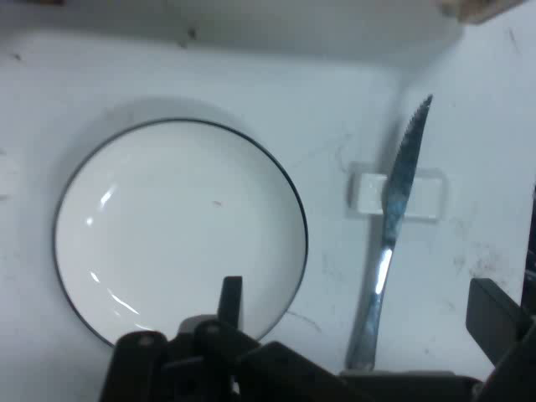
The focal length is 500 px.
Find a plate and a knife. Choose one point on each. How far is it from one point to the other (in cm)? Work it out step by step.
Plate: at (180, 230), depth ≈ 38.1 cm
Knife: at (389, 243), depth ≈ 38.6 cm
Offset across the image ≈ 15.9 cm
Depth offset = 38.6 - 38.1 = 0.5 cm
Distance = √(offset across the image² + depth offset²) = √(15.9² + 0.5²) = 15.9 cm
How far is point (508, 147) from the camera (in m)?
0.390
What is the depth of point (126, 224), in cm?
37.7
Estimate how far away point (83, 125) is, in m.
0.374
